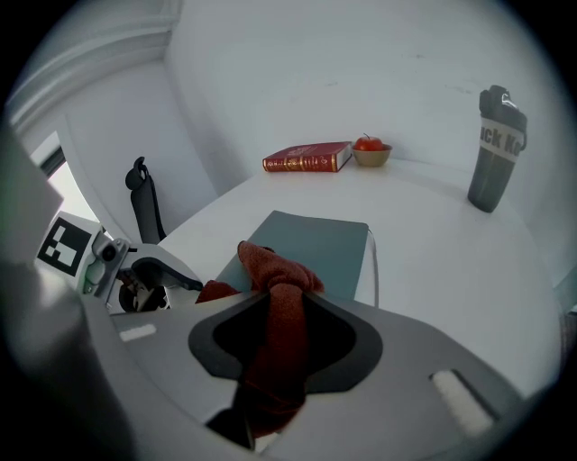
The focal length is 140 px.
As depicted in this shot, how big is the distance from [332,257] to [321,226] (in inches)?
2.11

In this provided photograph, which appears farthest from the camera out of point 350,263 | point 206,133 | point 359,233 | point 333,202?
point 206,133

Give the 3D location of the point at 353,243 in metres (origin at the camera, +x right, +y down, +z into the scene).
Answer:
(0.077, 0.020, 0.150)

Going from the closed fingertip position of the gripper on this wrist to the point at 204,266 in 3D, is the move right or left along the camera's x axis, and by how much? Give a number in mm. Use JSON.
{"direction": "left", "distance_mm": 129}

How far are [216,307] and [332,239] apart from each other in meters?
0.140

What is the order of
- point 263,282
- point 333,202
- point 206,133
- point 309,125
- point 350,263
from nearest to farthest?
point 263,282 → point 350,263 → point 333,202 → point 309,125 → point 206,133

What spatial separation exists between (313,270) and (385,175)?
0.300m

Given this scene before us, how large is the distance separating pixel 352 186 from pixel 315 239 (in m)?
0.172

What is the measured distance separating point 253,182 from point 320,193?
0.258 metres

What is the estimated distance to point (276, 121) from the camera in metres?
0.499

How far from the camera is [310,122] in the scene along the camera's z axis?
0.429m

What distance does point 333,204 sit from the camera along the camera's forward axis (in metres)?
0.234

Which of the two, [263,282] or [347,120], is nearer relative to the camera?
[263,282]

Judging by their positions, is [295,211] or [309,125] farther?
[309,125]

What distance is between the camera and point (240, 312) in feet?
0.223

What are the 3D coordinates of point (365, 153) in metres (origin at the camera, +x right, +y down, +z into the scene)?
(0.193, -0.183, 0.289)

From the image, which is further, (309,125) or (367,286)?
(309,125)

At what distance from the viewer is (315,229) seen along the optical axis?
7.25 inches

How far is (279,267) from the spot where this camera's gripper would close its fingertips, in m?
0.020

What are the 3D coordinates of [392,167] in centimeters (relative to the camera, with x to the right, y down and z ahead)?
(28.4, -16.3, 29.9)

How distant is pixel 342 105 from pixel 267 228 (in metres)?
0.459

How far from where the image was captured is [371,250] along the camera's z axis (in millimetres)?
145

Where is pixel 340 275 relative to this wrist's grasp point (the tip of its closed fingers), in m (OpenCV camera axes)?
(0.059, -0.005, 0.020)

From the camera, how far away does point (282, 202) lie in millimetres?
285

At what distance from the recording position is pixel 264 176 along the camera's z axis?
1.491 feet

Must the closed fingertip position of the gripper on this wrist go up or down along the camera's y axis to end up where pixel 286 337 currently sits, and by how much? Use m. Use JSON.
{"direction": "down", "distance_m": 0.023}

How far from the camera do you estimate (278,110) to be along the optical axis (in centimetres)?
45.9
